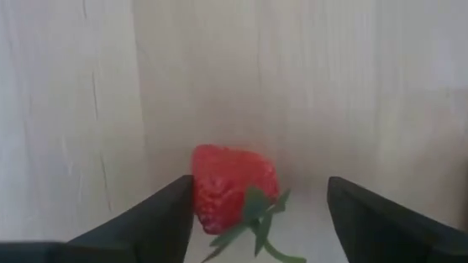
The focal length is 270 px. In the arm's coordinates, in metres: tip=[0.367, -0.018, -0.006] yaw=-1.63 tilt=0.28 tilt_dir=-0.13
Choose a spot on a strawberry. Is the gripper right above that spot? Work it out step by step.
Strawberry: at (232, 200)
Where the gripper would land: (261, 197)
Offset right in the image ≈ -0.012 m
Offset up in the image ≈ 0.004 m
Image right, in the arm's axes = (cos(yaw), sin(yaw)) = (cos(-1.63), sin(-1.63)) = (-0.059, -0.998)
Image up, in the arm's axes = (-sin(yaw), cos(yaw)) = (0.998, -0.059)
Move = offset right * image right + offset up * image up = -0.012 * (-0.059, -0.998) + 0.004 * (0.998, -0.059) = (0.005, 0.012) m
Goal = tip + move = (0.367, -0.018) + (0.005, 0.012) = (0.372, -0.006) m
Distance to move = sqrt(0.005^2 + 0.012^2) = 0.013 m
Lined up (within 0.02 m)? 0.013 < 0.02, so yes
